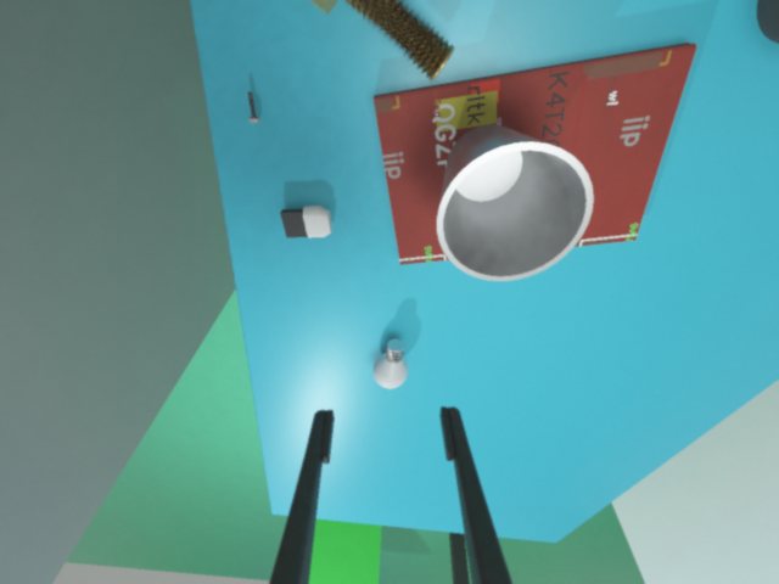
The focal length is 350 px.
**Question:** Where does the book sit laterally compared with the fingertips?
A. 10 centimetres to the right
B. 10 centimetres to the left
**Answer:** A.

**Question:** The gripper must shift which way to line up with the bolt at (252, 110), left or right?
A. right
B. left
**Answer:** B.

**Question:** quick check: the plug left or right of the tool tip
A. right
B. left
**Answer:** B.

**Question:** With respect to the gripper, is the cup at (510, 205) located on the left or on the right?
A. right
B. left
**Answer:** A.

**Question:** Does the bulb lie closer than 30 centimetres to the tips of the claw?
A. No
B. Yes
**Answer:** B.

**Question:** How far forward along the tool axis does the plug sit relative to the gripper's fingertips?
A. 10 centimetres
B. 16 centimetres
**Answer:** B.

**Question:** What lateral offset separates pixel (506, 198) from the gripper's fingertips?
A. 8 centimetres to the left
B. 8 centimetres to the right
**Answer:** B.

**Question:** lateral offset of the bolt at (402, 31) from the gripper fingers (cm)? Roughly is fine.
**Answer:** 1 centimetre to the right

